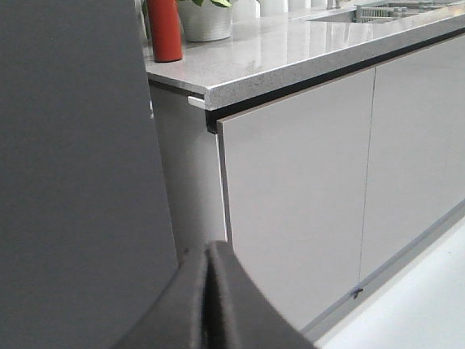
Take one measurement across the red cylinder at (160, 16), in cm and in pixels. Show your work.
Real size: about 6.5 cm
Edge pixels: (148, 18), (178, 14)
Size in the image = sqrt((178 - 148)^2 + (18 - 14)^2) = 30 px
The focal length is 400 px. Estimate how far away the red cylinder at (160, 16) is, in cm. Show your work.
Depth = focal length * real size / size in the image = 400 * 6.5 / 30 = 86.7 cm
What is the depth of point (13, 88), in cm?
43.6
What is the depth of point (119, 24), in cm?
49.5
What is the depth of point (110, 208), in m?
0.56
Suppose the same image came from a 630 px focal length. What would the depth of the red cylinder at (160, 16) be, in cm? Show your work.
Depth = focal length * real size / size in the image = 630 * 6.5 / 30 = 136.5 cm
